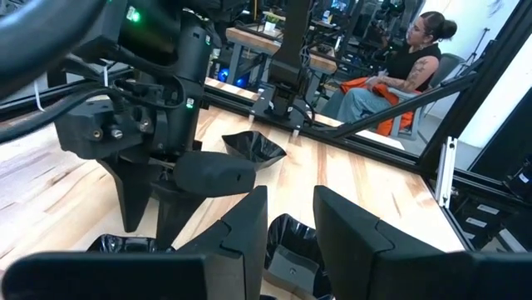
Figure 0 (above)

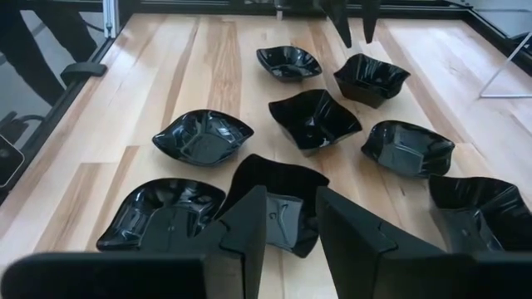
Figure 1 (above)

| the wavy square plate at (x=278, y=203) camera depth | 0.270 m |
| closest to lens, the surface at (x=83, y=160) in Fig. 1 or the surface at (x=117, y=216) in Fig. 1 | the surface at (x=117, y=216) in Fig. 1 |
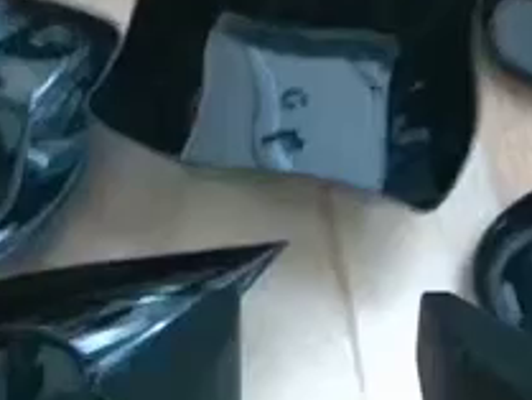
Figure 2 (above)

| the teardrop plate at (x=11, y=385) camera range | 0.189 m |
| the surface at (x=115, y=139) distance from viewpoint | 0.222 m |
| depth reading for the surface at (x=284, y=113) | 0.226 m |
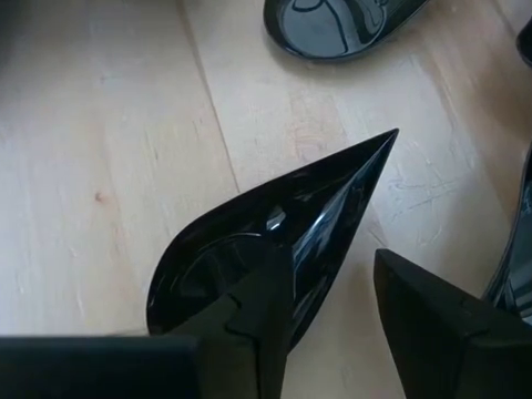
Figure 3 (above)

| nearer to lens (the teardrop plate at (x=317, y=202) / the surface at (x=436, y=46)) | the teardrop plate at (x=317, y=202) |
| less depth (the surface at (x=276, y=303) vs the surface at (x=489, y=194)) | the surface at (x=276, y=303) |
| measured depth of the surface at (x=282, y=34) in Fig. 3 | 0.138 m |
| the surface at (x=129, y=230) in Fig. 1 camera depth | 0.240 m |
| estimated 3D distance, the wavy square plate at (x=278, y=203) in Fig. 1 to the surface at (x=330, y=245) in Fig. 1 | 0.183 m |
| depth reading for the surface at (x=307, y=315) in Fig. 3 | 0.108 m |
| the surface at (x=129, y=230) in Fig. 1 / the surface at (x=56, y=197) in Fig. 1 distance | 0.100 m |
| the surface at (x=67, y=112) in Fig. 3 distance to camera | 0.145 m |
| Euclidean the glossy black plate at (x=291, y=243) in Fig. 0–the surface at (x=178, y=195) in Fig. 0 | 0.157 m |
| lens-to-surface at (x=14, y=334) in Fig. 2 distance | 0.195 m |
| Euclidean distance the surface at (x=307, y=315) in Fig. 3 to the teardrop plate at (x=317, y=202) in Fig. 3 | 0.035 m |
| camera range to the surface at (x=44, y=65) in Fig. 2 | 0.205 m |
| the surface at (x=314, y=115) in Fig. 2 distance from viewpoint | 0.226 m |
